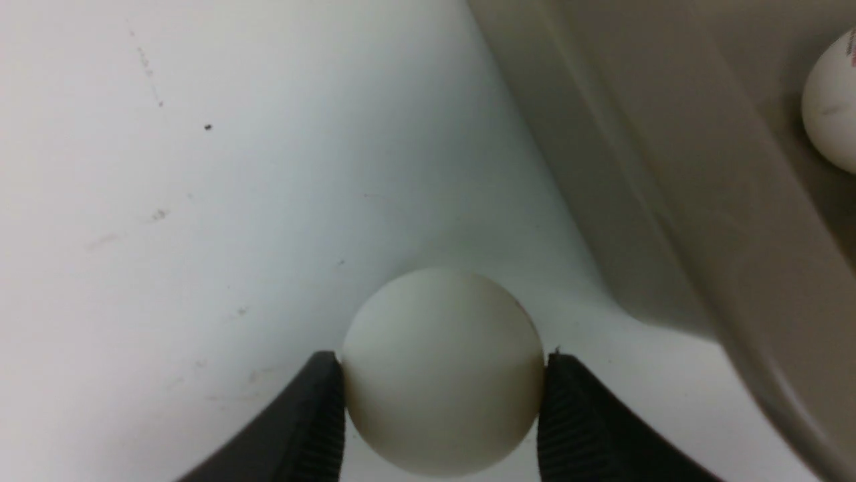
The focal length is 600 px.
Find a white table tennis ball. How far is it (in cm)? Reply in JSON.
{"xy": [441, 350], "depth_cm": 10.6}
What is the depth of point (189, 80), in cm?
15.0
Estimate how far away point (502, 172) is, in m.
0.15
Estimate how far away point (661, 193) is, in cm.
6.0
